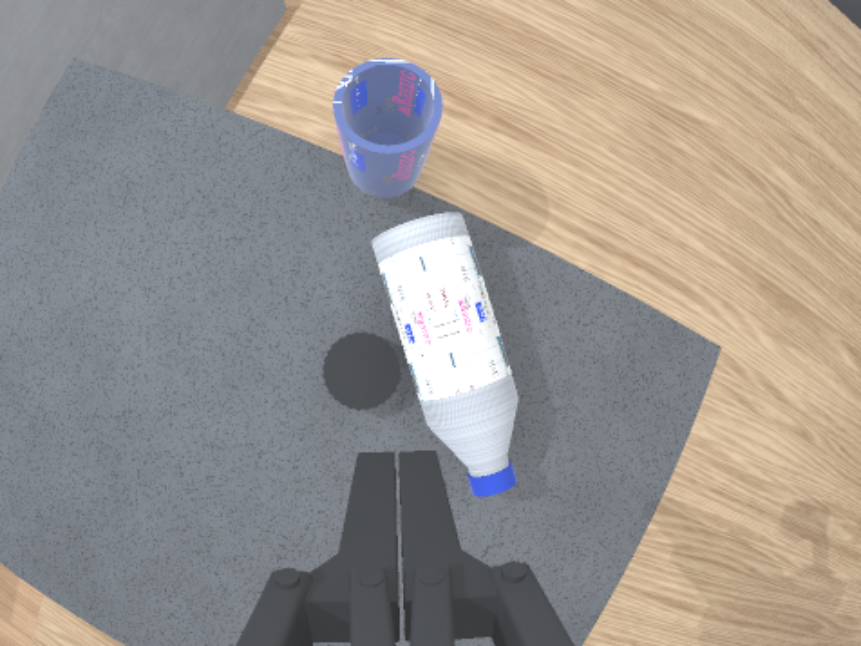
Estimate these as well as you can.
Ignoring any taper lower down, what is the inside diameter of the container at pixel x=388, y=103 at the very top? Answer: ~1.9 inches
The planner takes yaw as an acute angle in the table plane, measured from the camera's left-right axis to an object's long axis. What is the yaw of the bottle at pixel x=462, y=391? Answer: ~73°
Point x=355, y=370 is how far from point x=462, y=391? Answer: ~3.0 inches
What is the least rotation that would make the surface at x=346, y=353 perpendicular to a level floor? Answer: ~90°
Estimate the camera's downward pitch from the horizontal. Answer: ~83°
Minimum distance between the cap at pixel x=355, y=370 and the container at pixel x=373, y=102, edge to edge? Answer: ~3.6 inches
